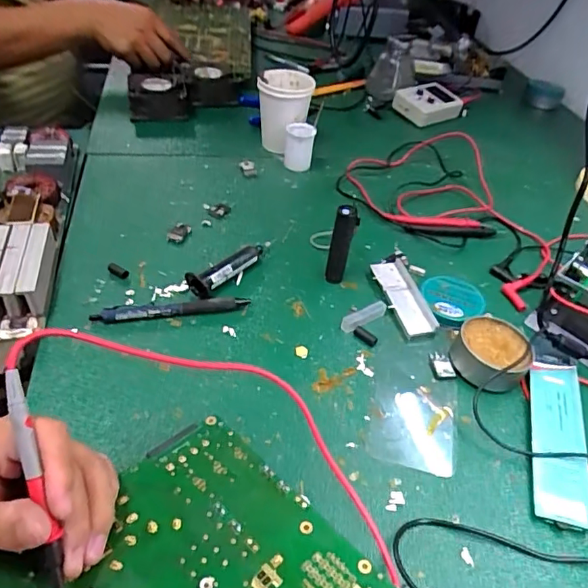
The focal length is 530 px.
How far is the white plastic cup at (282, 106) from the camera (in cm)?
69.7
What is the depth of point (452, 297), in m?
0.516
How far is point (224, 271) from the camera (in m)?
0.504
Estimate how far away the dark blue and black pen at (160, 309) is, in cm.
47.4
